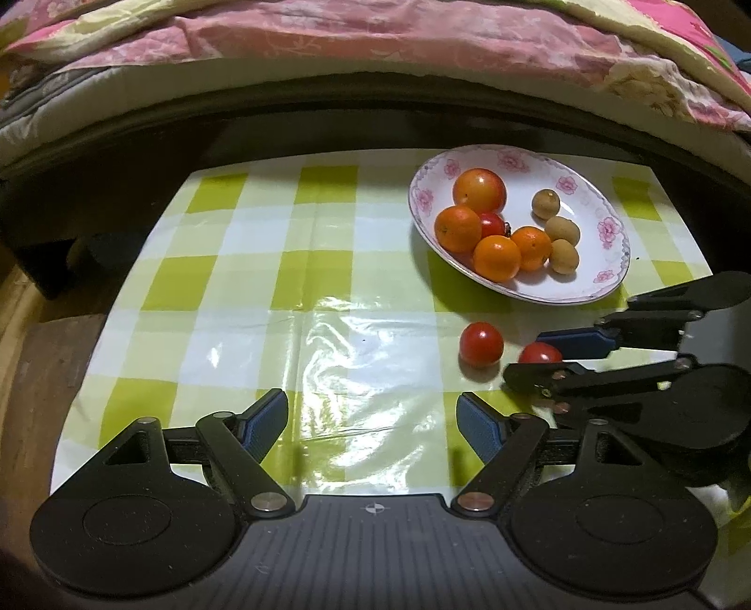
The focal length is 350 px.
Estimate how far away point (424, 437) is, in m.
0.189
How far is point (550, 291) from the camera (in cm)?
23.3
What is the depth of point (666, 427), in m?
0.079
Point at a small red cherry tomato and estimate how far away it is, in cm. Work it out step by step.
Position in the image: (481, 344)
Edge pixels: (481, 322), (481, 367)
Apparent size = 367 − 322 = 45 px
Actual size ≈ 2.7 cm
Depth = focal length × actual size / apparent size = 350 × 2.7 / 45 = 21.0 cm
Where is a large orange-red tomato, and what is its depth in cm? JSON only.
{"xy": [478, 189], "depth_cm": 24.7}
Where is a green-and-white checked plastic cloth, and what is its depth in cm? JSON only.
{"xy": [293, 274], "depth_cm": 25.3}
